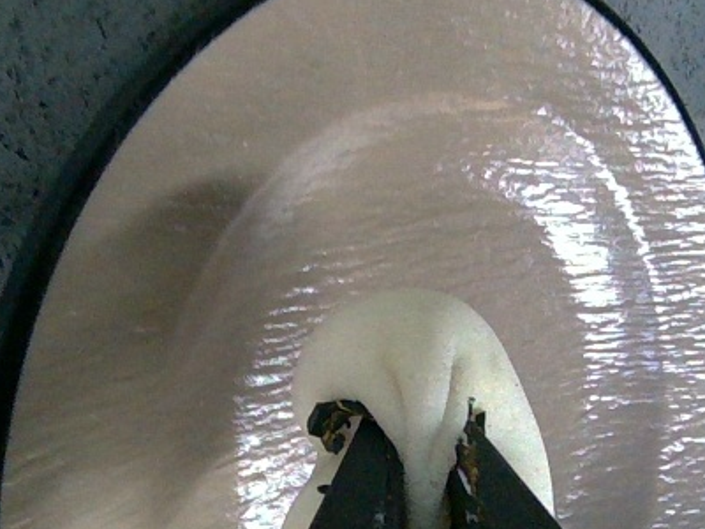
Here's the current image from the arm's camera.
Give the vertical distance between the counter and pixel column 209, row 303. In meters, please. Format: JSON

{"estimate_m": 0.022}

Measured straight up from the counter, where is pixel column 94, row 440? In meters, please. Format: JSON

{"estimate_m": 0.033}

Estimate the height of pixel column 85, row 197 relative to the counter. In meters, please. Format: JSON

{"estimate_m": 0.045}

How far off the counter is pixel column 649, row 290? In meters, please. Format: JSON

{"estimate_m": 0.034}

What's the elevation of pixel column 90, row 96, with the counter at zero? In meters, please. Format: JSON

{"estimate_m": 0.000}

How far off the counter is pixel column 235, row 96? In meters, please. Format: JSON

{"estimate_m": 0.041}

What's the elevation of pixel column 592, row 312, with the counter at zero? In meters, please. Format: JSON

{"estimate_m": 0.023}

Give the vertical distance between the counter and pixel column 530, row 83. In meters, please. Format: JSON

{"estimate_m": 0.037}

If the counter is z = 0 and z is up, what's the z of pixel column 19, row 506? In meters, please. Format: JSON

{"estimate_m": 0.039}

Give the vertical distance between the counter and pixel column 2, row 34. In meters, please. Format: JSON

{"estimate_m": 0.000}

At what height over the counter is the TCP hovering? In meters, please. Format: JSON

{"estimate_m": 0.069}

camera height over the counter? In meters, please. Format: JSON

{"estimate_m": 0.144}

